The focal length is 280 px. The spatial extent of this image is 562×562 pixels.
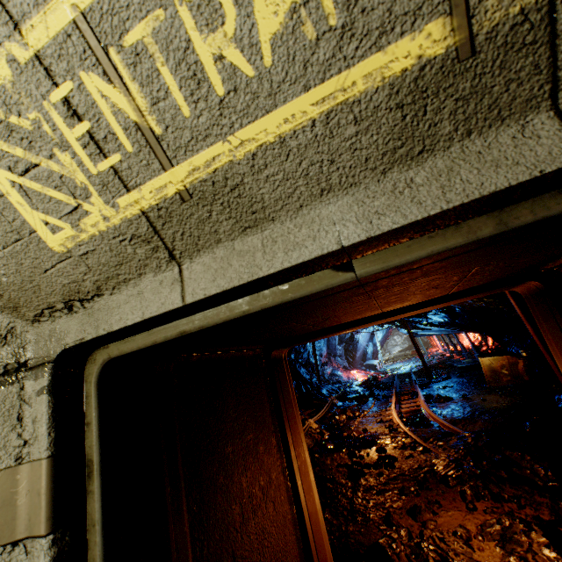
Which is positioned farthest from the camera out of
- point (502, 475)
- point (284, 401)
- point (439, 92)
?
point (502, 475)

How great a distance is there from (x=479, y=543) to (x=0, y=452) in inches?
160

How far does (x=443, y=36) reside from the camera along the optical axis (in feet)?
1.56

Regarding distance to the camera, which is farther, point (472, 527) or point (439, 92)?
point (472, 527)

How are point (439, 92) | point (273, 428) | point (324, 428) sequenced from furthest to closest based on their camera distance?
point (324, 428) > point (273, 428) > point (439, 92)

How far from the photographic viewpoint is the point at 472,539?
9.64 ft

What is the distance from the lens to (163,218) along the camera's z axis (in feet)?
2.31

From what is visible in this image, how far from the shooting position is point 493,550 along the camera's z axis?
8.97ft

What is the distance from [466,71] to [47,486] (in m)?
1.41

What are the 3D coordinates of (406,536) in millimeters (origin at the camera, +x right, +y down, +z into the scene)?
(1412, 2879, 3172)

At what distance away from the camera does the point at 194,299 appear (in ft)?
2.38

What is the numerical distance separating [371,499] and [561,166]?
16.5ft

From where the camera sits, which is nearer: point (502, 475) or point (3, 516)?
point (3, 516)

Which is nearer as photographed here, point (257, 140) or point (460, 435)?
point (257, 140)

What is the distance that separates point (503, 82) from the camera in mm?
493

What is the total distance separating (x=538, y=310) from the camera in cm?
186

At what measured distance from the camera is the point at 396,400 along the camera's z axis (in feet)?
32.6

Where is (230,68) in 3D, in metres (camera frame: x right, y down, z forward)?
(-0.10, -0.41, 0.54)

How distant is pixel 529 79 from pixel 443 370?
59.2 feet

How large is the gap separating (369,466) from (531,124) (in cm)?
601

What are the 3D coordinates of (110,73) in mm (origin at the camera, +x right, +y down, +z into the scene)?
(-344, -418, 565)

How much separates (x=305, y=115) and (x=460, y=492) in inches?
193

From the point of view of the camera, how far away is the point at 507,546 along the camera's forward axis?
270cm
